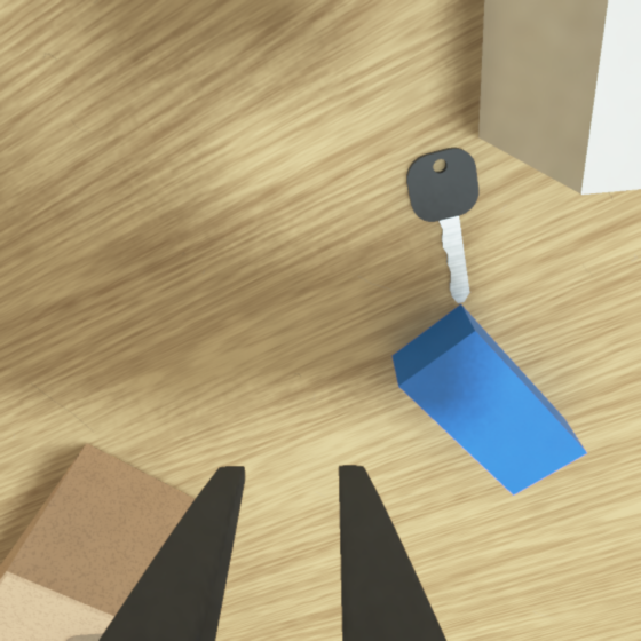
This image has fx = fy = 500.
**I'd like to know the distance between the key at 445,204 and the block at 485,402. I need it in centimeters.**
Looks like 6.6 cm.

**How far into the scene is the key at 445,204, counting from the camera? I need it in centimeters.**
Its depth is about 15.1 cm.

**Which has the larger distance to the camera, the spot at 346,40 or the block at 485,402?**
The block at 485,402 lies farther out.

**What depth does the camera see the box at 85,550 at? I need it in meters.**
Its depth is about 0.170 m.

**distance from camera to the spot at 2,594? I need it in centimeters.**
The camera is 15.5 cm from the spot at 2,594.

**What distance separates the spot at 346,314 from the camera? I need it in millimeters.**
About 172 mm from the camera.

